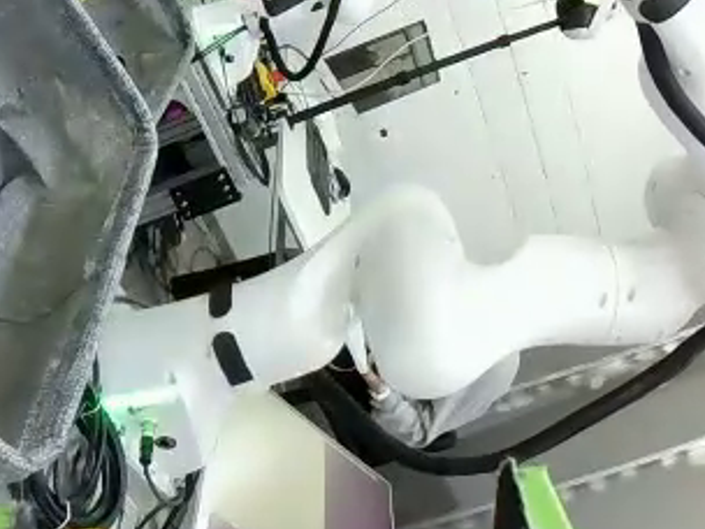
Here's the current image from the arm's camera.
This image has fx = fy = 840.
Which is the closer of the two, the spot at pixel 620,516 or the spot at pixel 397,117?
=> the spot at pixel 620,516
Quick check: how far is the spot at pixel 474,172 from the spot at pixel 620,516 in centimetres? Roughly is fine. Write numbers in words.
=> one hundred sixty centimetres
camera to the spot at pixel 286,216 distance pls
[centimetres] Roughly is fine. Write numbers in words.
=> two hundred centimetres
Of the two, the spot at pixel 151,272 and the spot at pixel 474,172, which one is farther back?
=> the spot at pixel 474,172
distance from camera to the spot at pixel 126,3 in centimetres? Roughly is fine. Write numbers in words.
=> seventy-seven centimetres
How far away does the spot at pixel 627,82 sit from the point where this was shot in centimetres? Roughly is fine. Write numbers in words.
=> three hundred fifty-three centimetres
